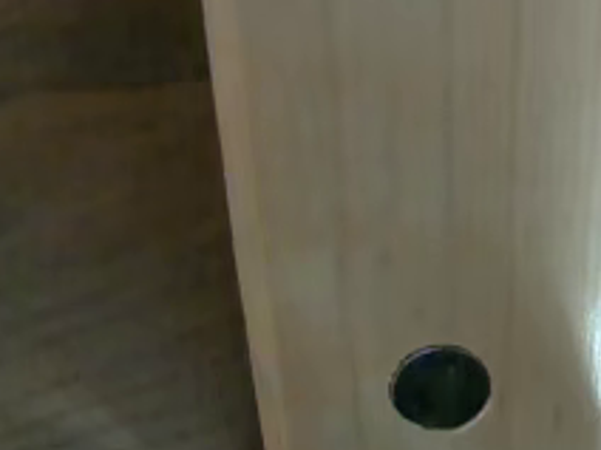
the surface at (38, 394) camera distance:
3.6 in
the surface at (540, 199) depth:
2.5 in
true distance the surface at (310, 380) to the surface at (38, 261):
1.1 in
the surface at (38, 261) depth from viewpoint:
3.4 in
